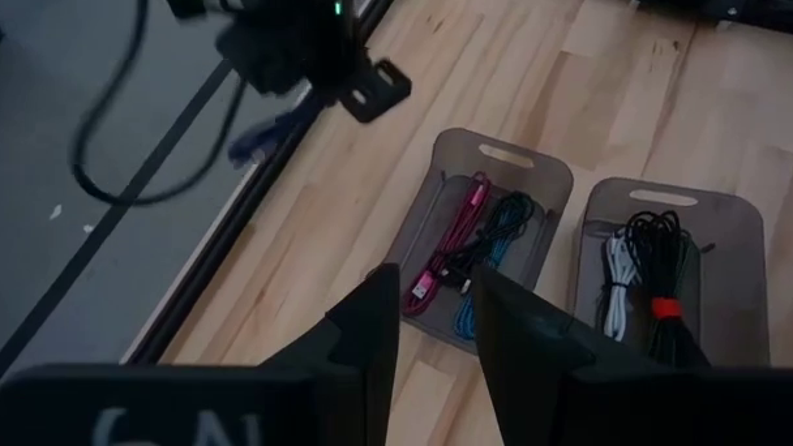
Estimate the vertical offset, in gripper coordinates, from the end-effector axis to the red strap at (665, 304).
Down by 15.2cm
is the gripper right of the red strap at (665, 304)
No
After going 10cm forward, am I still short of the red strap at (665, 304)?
Yes
